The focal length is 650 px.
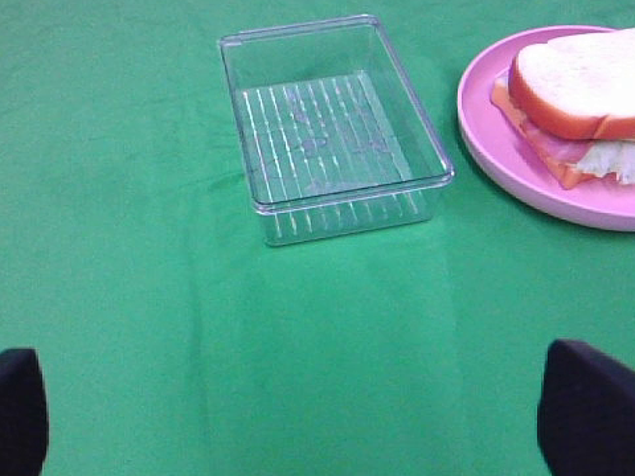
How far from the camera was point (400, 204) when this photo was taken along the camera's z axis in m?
0.446

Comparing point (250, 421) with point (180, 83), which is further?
point (180, 83)

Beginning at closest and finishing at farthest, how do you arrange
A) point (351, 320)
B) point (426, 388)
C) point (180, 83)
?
point (426, 388) → point (351, 320) → point (180, 83)

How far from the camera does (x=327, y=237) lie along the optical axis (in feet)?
1.477

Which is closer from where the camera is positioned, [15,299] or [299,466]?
[299,466]

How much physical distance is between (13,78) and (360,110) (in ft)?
0.993

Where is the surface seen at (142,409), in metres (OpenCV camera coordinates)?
(-0.100, 0.098, 0.374)

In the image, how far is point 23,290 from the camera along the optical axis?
16.67 inches

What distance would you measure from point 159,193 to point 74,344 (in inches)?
5.08

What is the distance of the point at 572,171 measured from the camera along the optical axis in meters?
0.461

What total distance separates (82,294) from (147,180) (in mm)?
105

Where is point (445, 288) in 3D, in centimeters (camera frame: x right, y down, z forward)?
(8.2, 3.3, 42.7)

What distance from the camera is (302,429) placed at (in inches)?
14.51

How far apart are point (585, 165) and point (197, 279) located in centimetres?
27.6

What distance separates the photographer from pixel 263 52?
533 millimetres

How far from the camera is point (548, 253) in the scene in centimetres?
44.5

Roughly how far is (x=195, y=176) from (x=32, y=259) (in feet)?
0.420

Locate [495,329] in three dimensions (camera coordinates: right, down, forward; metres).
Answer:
(0.109, 0.056, 0.409)

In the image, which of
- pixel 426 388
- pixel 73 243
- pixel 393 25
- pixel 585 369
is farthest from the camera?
pixel 393 25

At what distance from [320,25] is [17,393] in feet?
1.548

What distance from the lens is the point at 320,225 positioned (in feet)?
1.449

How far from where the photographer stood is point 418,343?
0.402 metres

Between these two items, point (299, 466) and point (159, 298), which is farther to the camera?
point (159, 298)
